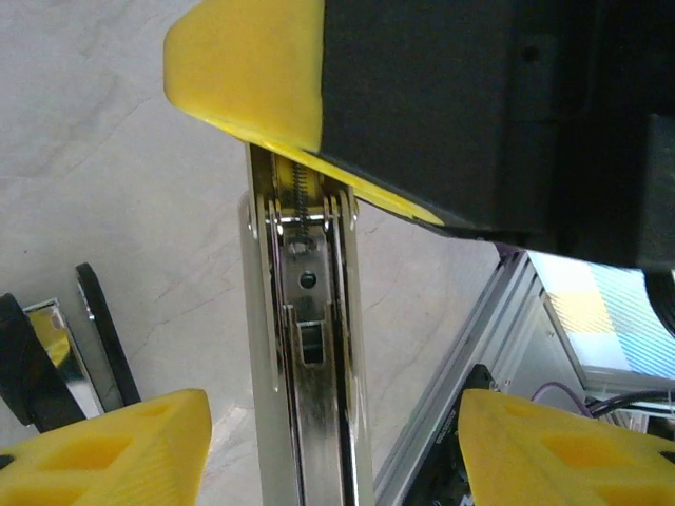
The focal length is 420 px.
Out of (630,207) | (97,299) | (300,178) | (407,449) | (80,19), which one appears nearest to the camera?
(630,207)

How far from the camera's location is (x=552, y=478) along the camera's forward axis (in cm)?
5.7

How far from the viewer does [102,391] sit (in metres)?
0.251

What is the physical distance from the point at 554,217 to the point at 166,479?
0.280 ft

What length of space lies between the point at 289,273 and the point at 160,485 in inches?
1.91

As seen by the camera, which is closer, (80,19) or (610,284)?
(80,19)

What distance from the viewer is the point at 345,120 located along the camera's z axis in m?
0.068

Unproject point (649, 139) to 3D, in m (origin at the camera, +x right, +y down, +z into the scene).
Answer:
(0.047, -0.017, 0.060)

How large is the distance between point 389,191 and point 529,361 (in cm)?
62.3

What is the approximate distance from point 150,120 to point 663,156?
0.304m

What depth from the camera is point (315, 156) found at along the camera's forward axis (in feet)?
0.228

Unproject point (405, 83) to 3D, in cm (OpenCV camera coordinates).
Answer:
(1.2, -2.8, 6.7)

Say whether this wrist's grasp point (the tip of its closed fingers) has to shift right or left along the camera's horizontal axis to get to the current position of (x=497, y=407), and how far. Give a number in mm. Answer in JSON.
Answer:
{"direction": "right", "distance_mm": 31}

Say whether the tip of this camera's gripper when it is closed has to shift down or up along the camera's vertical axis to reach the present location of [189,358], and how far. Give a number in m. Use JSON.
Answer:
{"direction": "down", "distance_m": 0.039}

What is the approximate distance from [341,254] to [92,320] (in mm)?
197

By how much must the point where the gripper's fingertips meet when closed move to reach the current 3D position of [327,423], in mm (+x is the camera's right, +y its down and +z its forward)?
(-2, 7, 9)

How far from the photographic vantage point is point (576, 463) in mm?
69

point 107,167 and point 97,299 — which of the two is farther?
point 107,167

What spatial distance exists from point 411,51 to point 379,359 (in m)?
0.370

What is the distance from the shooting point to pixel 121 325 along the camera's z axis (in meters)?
0.266

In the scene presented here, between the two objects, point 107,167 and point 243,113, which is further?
point 107,167

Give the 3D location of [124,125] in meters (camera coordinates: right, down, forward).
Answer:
(-0.141, -0.088, 0.282)

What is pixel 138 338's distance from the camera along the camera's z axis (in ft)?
0.890

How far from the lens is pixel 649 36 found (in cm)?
6.3

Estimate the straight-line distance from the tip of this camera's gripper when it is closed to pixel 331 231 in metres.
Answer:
0.041

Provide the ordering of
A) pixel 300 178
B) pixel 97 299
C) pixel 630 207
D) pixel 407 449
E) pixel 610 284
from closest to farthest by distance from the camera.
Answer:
pixel 630 207, pixel 300 178, pixel 97 299, pixel 407 449, pixel 610 284

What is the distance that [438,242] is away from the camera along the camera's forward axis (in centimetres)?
49.5
